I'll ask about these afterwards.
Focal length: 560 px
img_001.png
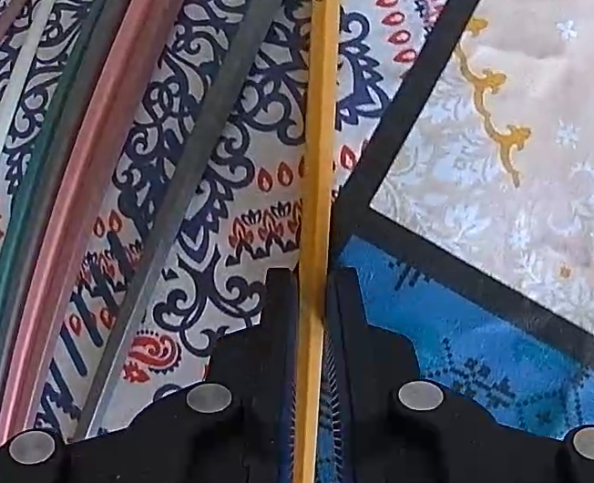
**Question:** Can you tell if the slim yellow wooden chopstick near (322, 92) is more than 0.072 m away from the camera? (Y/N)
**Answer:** Y

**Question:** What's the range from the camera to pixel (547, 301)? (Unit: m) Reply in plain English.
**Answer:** It's 0.124 m away.

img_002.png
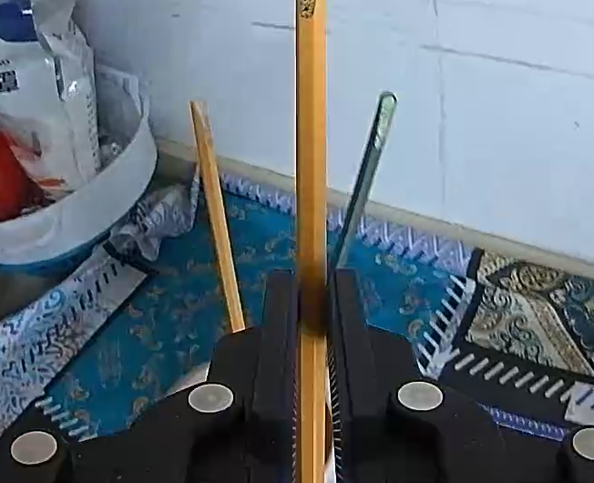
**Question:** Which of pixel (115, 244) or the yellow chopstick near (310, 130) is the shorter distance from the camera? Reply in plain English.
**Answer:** That would be the yellow chopstick near (310, 130).

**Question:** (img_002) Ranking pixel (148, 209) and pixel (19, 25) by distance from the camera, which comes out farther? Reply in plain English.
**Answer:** Pixel (148, 209) is farther.

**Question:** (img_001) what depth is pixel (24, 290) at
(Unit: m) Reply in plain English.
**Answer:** 0.144 m from the camera.

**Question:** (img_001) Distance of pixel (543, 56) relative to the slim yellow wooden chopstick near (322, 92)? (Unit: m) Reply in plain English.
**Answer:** My estimate is 0.056 m.

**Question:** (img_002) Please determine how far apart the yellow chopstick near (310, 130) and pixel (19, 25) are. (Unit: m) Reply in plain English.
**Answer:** roughly 0.243 m

